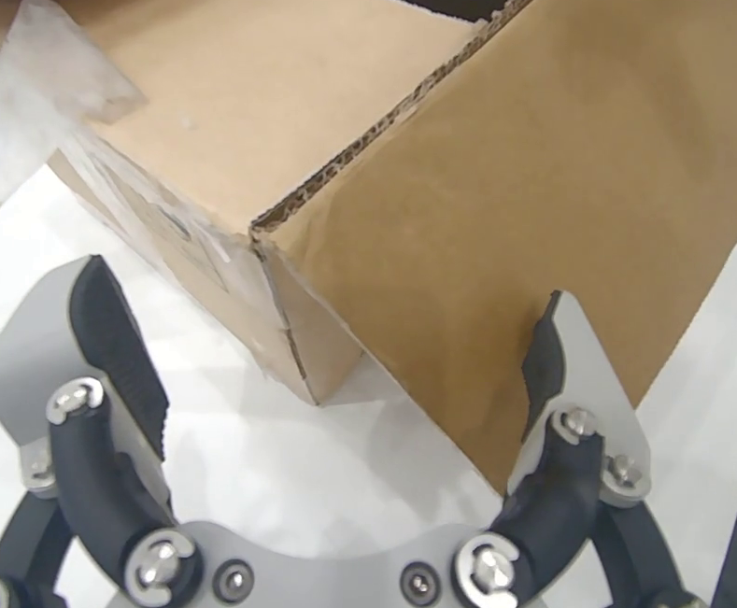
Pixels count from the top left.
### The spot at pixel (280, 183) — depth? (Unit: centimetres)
11.6

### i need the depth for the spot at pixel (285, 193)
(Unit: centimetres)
11.4

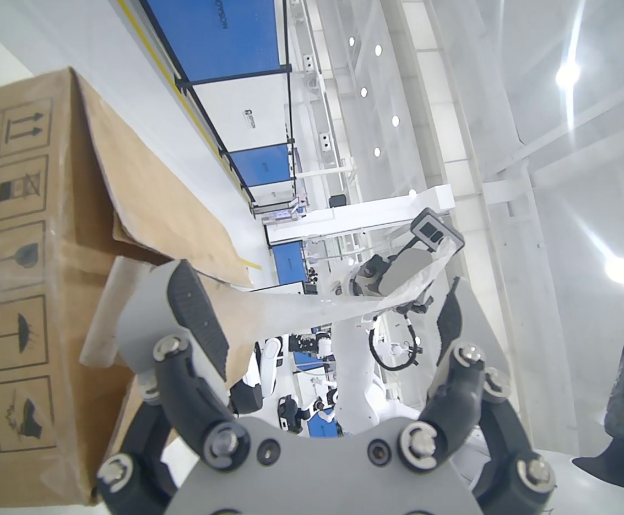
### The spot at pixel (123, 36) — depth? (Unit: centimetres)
173.6

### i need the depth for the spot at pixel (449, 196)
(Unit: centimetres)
510.0

